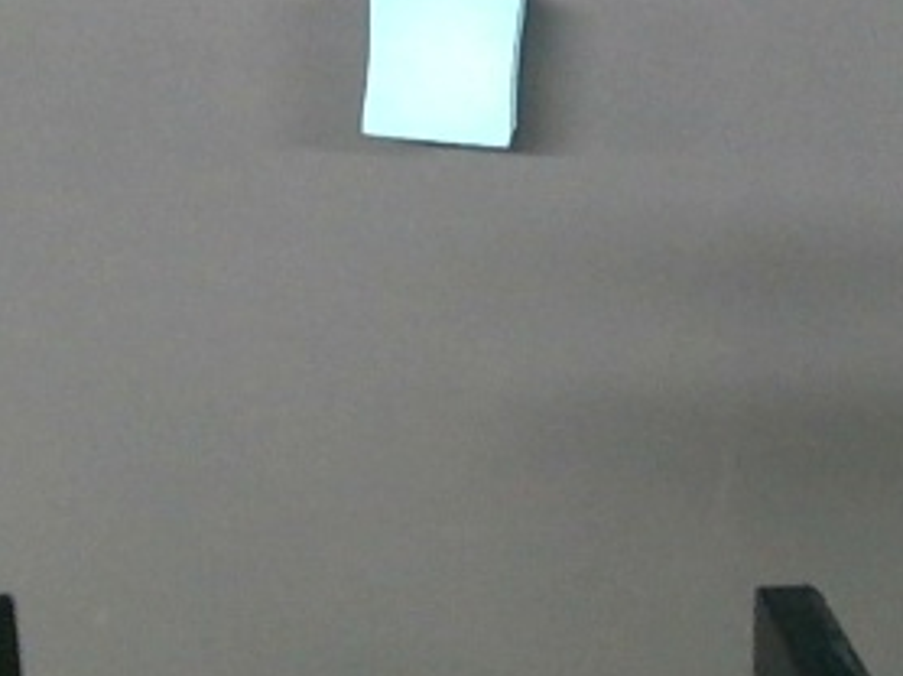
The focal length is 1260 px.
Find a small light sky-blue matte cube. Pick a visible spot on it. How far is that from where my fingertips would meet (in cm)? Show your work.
Where the fingertips would meet: pixel (392, 672), depth ≈ 16.4 cm
Small light sky-blue matte cube: pixel (443, 34), depth ≈ 49.5 cm
Forward = object depth − fingertip depth = 49.5 − 16.4 = 33.1 cm
Right of the fingertips ≈ -0.1 cm
Down from the fingertips ≈ -12.6 cm
Distance = √(forward² + right² + down²) = √(33.1² + (-0.1)² + (-12.6)²) = 35.4 cm
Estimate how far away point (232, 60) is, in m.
0.555
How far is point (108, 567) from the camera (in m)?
0.609
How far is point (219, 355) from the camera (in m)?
0.582
